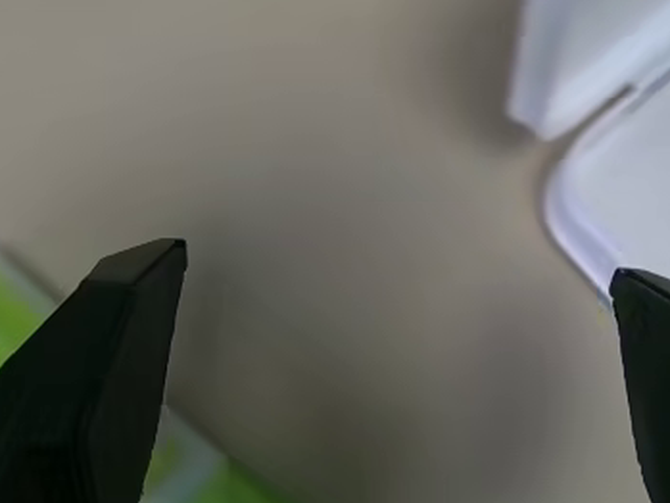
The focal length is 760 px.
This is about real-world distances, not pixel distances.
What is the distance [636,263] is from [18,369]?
0.437 ft

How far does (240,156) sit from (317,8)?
4.3cm

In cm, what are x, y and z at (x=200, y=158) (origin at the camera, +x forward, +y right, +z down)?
(18.2, -3.2, -2.2)

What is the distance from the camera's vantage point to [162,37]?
0.624 feet

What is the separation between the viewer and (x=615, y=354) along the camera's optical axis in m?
0.166

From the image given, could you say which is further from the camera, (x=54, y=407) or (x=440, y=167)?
(x=440, y=167)

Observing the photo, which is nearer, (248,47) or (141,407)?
(141,407)

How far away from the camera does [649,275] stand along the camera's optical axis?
4.53 inches

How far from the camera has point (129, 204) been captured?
180mm

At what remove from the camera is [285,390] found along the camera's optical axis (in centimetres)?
16.8

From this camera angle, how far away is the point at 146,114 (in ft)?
0.609

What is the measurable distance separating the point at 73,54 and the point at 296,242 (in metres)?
0.075

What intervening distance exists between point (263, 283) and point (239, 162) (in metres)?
0.030

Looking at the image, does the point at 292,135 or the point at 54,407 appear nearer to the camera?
the point at 54,407

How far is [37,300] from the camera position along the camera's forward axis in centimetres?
16.9

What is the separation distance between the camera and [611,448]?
16.2 cm

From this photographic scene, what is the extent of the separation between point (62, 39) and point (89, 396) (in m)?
0.136

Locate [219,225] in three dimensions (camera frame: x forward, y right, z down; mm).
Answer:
(178, -27, -6)

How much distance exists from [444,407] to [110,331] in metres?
0.093

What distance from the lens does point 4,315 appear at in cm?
16.7

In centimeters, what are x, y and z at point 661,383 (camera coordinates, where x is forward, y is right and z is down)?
(10.3, 4.5, 1.8)
